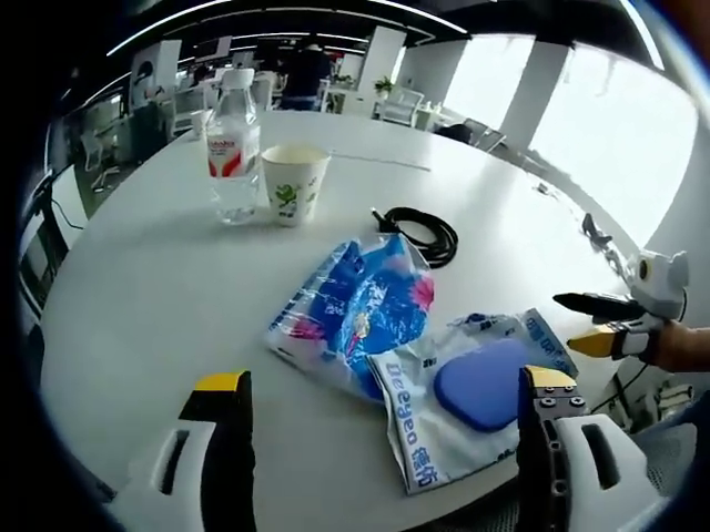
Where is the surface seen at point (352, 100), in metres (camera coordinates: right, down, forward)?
(-0.315, -2.230, 2.417)

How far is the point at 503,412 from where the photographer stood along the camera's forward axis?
14.3cm

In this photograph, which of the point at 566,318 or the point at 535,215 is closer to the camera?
the point at 566,318

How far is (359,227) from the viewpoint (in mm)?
287

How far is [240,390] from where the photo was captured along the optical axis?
0.260 feet

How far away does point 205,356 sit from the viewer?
134 mm

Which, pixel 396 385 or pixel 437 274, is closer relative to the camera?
pixel 396 385

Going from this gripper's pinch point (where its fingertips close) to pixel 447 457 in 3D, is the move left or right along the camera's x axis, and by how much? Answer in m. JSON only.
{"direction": "right", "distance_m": 0.051}

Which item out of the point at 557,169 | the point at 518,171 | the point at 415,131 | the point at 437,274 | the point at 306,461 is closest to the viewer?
the point at 306,461

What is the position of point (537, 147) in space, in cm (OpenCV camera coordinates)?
(182.7, -142.6, 192.2)

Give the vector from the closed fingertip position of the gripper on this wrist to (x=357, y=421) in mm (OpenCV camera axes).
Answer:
(-10, 50, 12)

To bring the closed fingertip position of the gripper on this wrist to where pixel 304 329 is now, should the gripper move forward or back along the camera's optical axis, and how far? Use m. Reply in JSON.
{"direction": "forward", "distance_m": 0.047}

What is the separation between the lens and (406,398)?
13.5cm

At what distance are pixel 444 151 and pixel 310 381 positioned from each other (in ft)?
2.80

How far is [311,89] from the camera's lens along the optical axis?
6.067 feet

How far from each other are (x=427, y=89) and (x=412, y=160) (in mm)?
4653

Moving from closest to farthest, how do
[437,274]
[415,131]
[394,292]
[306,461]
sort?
[306,461], [394,292], [437,274], [415,131]

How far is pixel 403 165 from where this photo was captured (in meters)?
0.50

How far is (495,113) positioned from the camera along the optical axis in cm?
241.4

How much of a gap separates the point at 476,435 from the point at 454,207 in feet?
1.20

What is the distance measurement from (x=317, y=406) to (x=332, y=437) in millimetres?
24

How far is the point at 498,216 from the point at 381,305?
1.266ft

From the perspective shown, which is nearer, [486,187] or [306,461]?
[306,461]

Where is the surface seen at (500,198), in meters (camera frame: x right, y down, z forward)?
(0.328, -0.197, 0.539)

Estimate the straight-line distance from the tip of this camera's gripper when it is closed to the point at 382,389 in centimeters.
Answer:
2.1

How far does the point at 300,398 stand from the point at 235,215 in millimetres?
209

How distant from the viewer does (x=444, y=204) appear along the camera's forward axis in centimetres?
40.1
